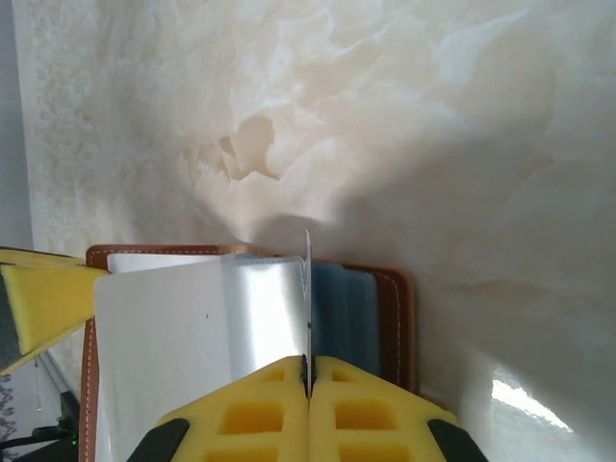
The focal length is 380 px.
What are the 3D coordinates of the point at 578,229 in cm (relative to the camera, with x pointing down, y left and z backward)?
(-0.1, -6.0, -8.3)

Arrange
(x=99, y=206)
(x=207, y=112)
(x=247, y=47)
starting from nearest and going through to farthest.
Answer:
(x=247, y=47)
(x=207, y=112)
(x=99, y=206)

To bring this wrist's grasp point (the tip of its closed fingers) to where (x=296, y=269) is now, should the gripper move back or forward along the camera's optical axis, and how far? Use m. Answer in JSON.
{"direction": "forward", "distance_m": 0.035}

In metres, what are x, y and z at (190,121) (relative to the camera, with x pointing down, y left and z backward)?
(-0.059, 0.062, -0.197)

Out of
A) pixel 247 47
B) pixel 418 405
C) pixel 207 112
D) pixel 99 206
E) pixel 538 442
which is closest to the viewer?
pixel 418 405

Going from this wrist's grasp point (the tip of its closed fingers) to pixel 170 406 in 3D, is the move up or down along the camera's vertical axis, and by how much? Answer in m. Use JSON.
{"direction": "down", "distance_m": 0.027}

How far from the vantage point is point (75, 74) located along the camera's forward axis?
32.8 centimetres

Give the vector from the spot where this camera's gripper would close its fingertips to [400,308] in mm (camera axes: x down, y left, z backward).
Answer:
(-13, -27, -21)

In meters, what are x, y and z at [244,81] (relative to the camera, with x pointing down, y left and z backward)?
(-0.066, 0.027, -0.162)

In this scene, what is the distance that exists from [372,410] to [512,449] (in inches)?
2.16

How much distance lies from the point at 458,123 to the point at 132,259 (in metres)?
0.140

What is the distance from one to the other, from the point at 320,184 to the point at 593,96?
0.081 m

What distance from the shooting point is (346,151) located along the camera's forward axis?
0.127 m

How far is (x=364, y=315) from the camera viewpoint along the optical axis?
12.2cm

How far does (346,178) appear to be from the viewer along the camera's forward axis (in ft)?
0.420

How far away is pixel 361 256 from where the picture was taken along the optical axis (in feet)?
0.417

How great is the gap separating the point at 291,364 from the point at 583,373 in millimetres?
67

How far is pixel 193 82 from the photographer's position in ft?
0.627

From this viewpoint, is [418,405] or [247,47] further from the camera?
[247,47]

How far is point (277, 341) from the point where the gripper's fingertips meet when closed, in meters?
0.037

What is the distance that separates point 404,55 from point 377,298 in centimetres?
7.3

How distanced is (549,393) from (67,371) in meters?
0.529

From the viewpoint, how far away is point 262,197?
16.1 centimetres

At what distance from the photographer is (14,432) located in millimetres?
621

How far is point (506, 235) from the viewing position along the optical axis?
0.309 feet

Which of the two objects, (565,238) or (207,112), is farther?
(207,112)

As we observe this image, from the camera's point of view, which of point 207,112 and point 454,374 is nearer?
point 454,374
